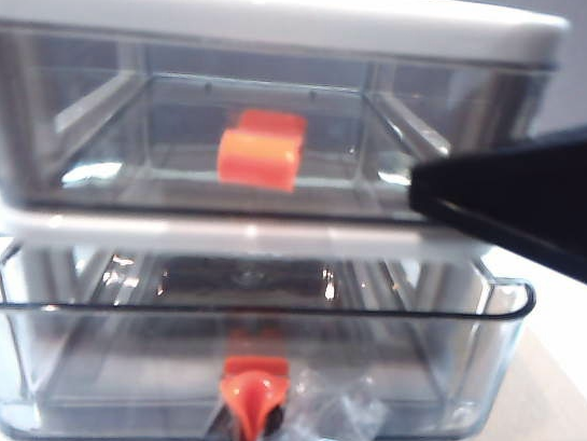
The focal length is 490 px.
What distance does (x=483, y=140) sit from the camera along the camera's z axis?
0.375 feet

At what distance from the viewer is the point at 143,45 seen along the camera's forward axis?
0.097m

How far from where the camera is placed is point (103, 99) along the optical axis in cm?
10.2

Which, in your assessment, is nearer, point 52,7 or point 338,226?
point 52,7

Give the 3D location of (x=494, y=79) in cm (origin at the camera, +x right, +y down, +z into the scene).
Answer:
(4.4, -3.1, 10.7)

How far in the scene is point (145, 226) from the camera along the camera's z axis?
0.112 m

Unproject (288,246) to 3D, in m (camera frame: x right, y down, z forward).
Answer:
(-0.001, 0.006, 0.117)

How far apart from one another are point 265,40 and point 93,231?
2.21 inches

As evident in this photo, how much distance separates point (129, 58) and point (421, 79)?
6.1 cm

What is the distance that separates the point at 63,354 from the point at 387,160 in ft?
0.309

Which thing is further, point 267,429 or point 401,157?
point 401,157

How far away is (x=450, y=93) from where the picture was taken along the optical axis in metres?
0.108

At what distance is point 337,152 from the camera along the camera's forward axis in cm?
11.2

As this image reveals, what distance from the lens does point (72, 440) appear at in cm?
13.2

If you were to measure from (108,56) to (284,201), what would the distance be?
0.048 m

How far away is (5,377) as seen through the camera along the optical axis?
0.126 meters

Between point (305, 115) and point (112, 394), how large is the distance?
87mm

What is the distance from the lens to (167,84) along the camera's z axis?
0.101 meters

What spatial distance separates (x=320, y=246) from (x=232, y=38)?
0.050 metres

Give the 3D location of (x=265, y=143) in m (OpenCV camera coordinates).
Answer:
(-0.006, -0.016, 0.101)
